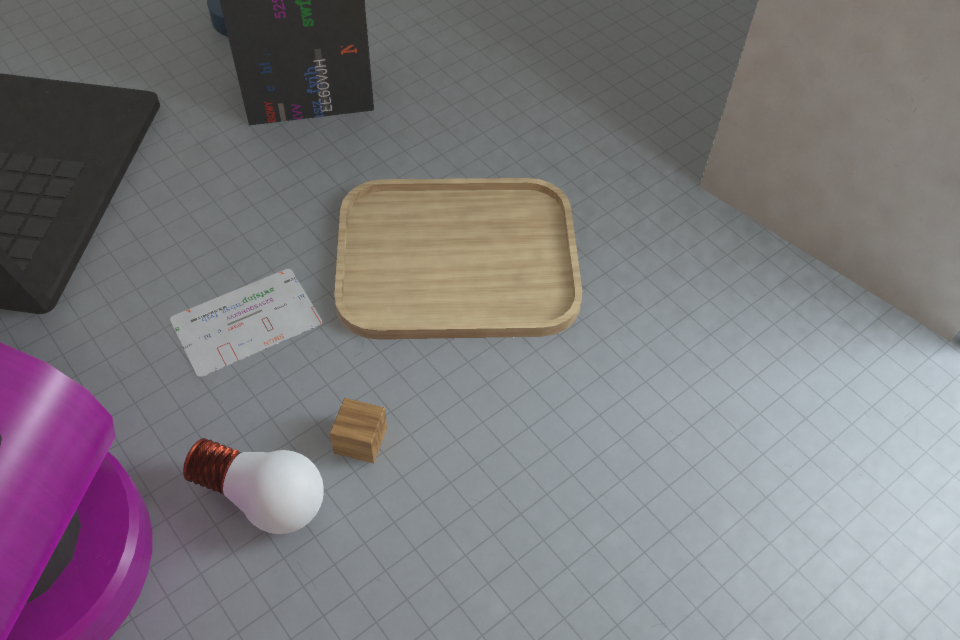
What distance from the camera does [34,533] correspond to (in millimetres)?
402

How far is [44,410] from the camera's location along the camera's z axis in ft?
1.343

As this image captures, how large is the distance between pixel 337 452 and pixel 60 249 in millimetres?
246

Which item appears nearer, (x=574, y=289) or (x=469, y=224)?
(x=574, y=289)

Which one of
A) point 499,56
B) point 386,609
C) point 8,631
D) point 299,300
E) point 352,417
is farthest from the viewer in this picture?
point 499,56

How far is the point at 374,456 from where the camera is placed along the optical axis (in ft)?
1.744

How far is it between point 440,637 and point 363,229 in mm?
289

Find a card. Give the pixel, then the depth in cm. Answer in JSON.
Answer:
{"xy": [244, 322], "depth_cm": 59.1}

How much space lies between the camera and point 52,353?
574 millimetres

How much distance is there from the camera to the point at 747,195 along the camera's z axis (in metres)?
0.648

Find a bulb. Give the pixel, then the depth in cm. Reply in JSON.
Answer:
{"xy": [259, 483], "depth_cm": 47.9}

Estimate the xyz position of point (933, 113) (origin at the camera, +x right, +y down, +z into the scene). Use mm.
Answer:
(257, -117, 512)

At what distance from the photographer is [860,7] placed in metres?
0.505

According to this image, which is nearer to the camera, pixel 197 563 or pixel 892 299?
pixel 197 563

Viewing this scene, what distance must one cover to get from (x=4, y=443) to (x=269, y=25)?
1.182 feet

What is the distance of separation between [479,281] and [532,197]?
0.088 m

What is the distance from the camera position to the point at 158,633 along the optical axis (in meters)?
0.474

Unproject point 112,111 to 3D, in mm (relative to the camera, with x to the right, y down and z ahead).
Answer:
(-281, -159, 689)

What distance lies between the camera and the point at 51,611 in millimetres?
445
